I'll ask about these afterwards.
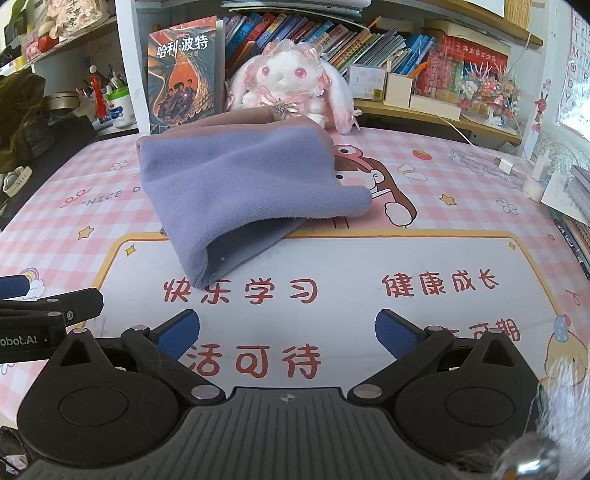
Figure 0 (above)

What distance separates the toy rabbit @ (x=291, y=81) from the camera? 15.5in
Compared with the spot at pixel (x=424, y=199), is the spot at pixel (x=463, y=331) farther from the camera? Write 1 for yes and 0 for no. 0
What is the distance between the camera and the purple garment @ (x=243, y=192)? 9.3in
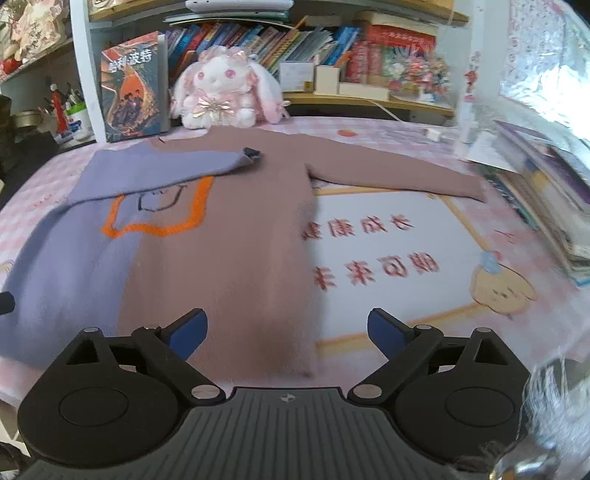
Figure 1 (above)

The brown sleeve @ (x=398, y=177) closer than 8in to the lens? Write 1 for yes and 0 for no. 0
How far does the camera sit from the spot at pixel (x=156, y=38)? 15.4in
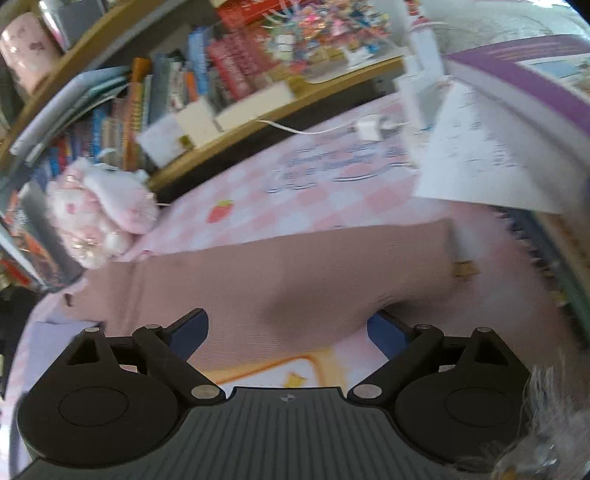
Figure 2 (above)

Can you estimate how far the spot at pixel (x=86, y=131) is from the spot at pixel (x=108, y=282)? 12.1in
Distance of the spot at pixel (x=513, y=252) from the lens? 5.2in
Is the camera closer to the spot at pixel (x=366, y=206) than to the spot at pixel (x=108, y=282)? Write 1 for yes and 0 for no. 1
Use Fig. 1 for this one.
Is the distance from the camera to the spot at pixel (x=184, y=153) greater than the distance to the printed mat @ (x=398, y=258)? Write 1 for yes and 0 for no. 1
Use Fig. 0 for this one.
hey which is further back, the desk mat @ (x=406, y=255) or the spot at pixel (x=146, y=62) The spot at pixel (x=146, y=62)
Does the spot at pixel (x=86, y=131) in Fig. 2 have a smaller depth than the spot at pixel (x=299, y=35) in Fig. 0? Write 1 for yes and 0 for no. 1
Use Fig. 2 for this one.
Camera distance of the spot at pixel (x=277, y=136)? 15.9in
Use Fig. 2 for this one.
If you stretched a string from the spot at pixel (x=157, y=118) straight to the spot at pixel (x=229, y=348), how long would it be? 16.4in
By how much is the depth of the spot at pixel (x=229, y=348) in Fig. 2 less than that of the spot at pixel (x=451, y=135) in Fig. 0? 13.0in
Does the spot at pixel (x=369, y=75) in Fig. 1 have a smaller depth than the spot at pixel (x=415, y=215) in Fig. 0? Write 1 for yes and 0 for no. 0
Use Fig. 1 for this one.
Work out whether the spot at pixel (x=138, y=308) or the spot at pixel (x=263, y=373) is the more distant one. The spot at pixel (x=138, y=308)
